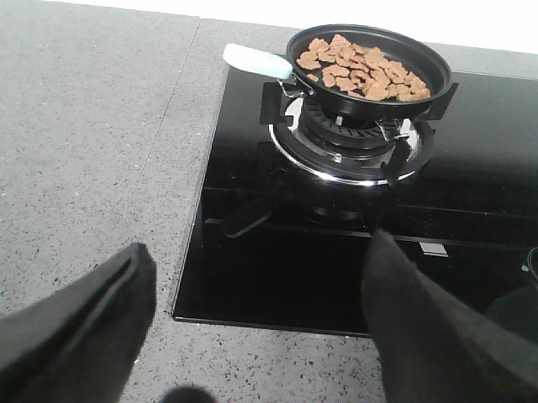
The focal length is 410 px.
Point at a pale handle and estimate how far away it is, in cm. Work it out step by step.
Pixel: (256, 60)
Edge pixels: (222, 53), (292, 71)
Span in the image = √((292 − 222)² + (71 − 53)²) = 72 px
Real span ≈ 6.3 cm
Depth = focal length × real span / span in the image = 410 × 6.3 / 72 = 35.9 cm
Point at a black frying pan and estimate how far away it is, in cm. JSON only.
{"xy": [370, 84], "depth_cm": 40.8}
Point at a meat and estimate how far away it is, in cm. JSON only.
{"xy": [361, 69], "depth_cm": 42.9}
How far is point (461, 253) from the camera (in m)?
0.362
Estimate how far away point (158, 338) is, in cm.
28.7
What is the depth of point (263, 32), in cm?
65.2
